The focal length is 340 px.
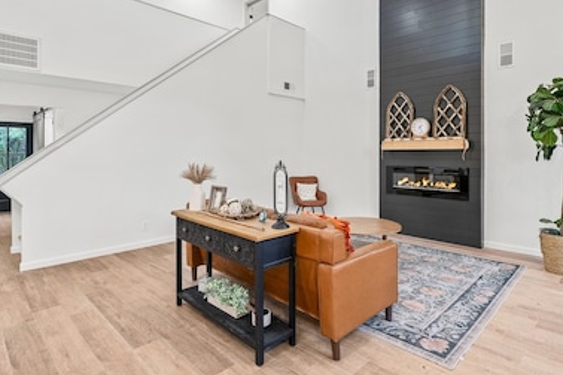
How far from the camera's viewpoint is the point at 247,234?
221 cm

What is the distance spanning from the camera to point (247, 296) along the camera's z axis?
2.58 meters

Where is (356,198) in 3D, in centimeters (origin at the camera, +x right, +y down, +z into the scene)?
(140, 16, 609)

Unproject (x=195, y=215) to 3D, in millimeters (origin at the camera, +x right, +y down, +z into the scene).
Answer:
(-681, 197, 2918)

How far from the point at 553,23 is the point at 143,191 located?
18.8 ft

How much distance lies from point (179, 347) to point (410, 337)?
5.22 ft

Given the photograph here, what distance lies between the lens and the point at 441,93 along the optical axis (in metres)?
4.55

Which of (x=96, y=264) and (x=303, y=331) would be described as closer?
(x=303, y=331)

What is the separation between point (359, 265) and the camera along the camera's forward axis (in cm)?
230

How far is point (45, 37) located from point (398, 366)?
6.21m

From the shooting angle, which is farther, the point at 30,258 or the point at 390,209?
the point at 390,209

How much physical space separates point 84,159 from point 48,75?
75.6 inches

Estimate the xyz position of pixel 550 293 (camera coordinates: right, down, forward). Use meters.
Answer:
(2.48, 0.96, 3.02)

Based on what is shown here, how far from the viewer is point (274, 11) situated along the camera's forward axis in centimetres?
744

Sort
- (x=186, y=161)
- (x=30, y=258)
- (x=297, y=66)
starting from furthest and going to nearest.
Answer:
(x=297, y=66) > (x=186, y=161) > (x=30, y=258)

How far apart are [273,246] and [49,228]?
334cm

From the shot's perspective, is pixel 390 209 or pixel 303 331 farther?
pixel 390 209

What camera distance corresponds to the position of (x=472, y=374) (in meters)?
2.05

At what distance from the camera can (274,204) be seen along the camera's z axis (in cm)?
657

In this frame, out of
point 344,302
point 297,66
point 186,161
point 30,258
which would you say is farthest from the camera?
point 297,66

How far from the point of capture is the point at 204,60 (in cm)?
529

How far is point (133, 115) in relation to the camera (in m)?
4.73

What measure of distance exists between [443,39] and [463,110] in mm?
1113
